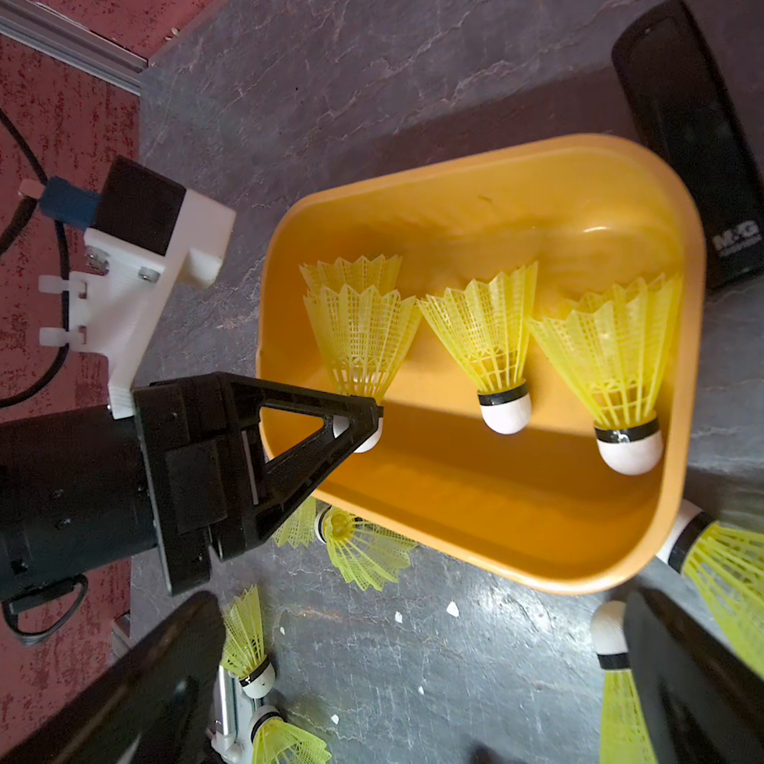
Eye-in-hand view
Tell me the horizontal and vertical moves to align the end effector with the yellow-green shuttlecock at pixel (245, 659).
To face the yellow-green shuttlecock at pixel (245, 659) head-on, the hand should translate 15.4 cm to the left and 28.3 cm down.
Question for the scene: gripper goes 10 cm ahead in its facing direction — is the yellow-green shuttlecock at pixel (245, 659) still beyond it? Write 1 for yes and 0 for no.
1
